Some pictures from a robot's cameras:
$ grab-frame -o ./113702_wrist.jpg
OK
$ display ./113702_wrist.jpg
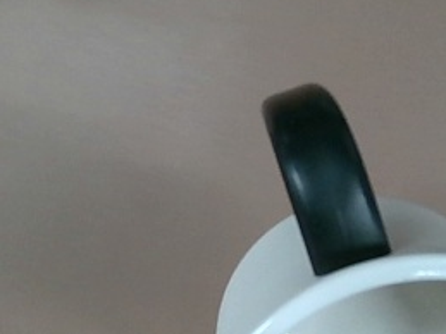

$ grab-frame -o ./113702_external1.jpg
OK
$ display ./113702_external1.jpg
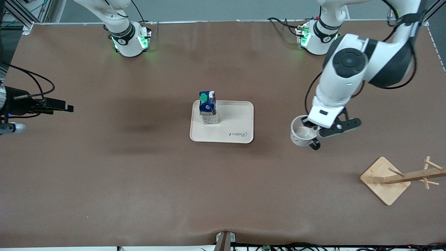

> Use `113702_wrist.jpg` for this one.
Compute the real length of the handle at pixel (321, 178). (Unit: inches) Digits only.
1.5
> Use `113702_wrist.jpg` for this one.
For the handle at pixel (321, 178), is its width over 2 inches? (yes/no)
No
